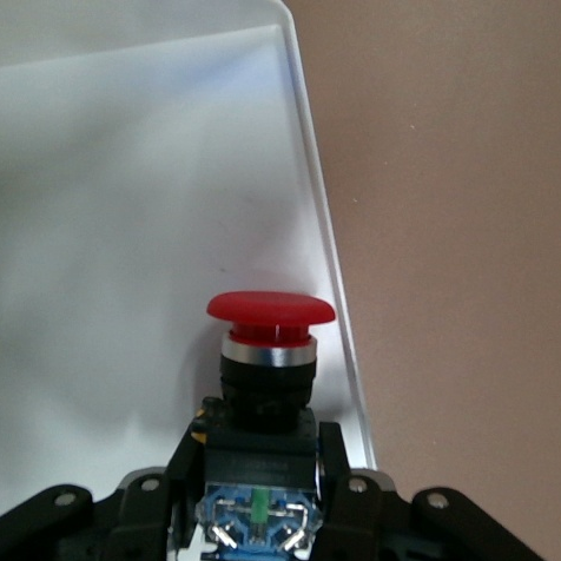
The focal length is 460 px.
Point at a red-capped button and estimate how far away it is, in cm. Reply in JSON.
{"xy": [272, 318], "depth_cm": 13.2}
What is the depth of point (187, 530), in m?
0.13
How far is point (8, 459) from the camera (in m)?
0.16
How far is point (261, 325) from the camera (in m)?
0.13
